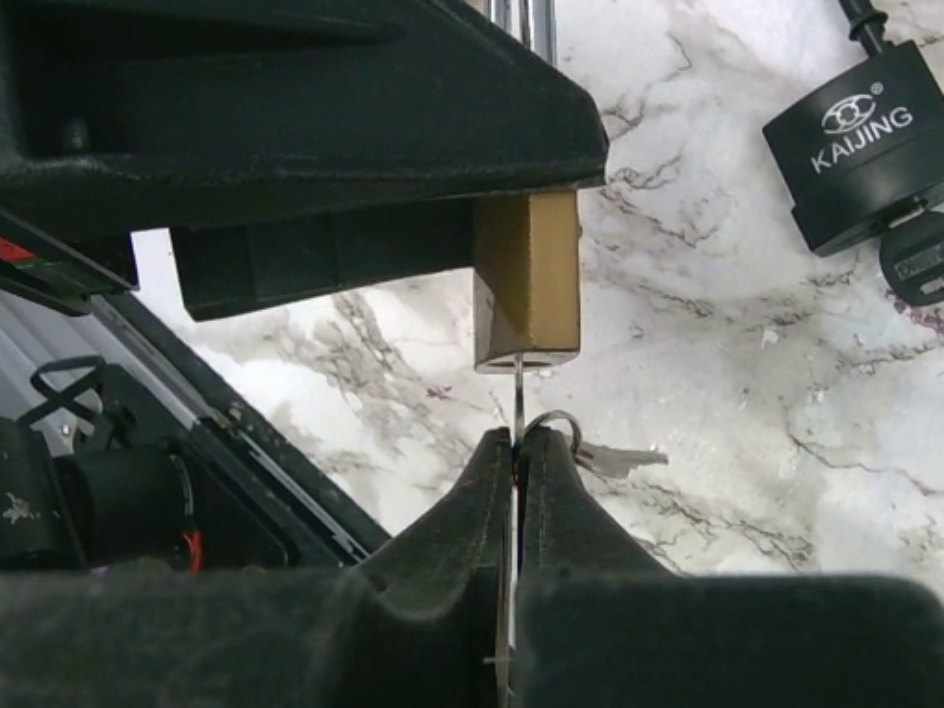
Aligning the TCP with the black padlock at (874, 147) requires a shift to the right.
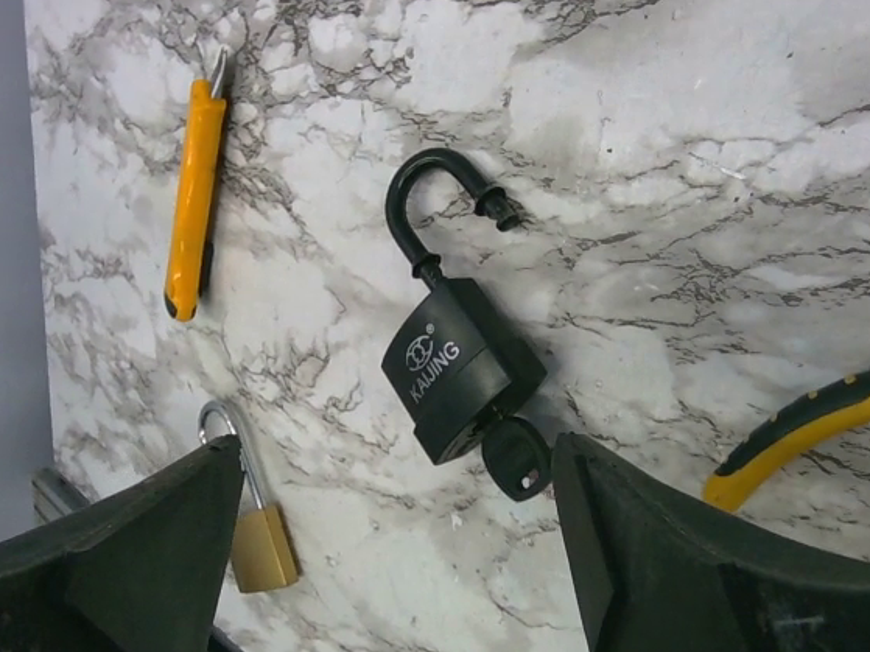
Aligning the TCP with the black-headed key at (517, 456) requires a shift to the right.
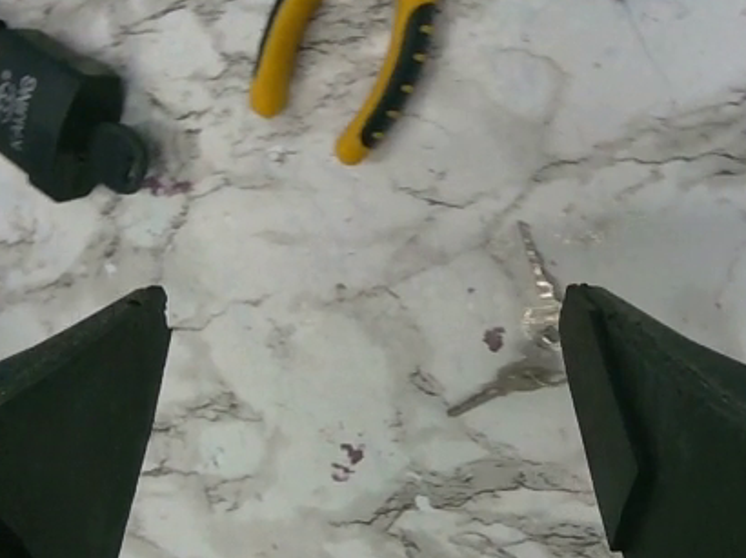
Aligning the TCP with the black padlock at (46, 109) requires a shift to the left.
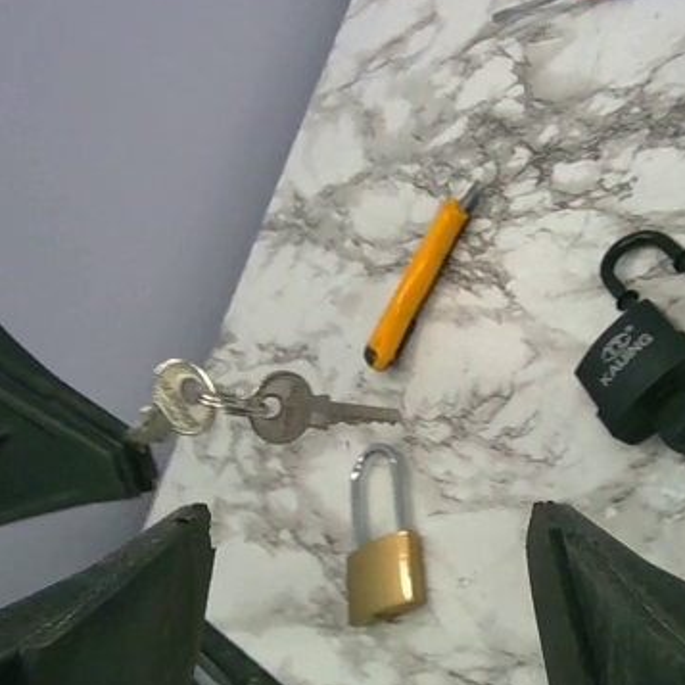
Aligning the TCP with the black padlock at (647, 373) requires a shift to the right.
